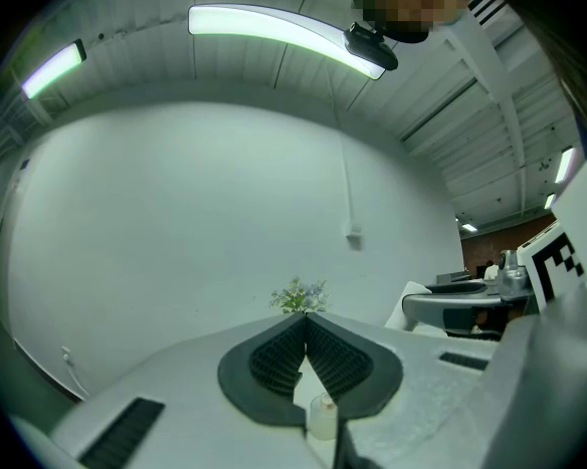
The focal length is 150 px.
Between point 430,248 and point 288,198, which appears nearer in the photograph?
point 288,198

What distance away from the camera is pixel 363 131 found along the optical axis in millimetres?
1160

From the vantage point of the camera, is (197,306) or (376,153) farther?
(376,153)

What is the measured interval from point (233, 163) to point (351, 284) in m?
0.905

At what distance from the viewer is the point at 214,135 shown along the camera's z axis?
75.2cm

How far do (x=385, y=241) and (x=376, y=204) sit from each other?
265 millimetres

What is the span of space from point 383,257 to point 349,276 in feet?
0.983

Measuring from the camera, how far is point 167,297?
0.514 meters

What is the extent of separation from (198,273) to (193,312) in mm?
169

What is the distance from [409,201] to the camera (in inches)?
43.20

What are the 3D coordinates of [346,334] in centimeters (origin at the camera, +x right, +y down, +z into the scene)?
(2.8, 5.5, 7.0)

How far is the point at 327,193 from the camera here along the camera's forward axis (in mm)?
854

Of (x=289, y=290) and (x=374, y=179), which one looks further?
(x=374, y=179)

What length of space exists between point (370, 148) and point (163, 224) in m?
1.523

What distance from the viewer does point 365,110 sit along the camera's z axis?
117.2 centimetres

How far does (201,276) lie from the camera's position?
58.0cm

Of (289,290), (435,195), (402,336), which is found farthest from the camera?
(435,195)

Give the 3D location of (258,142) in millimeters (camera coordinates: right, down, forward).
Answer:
(-209, -548, 816)

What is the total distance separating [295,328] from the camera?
0.297ft

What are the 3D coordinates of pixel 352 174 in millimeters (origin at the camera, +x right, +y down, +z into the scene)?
(398, -417, 957)

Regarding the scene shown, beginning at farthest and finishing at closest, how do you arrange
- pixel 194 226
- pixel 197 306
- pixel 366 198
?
1. pixel 366 198
2. pixel 194 226
3. pixel 197 306

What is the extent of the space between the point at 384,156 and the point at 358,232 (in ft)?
2.954

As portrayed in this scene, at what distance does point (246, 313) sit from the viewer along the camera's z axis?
0.591 m
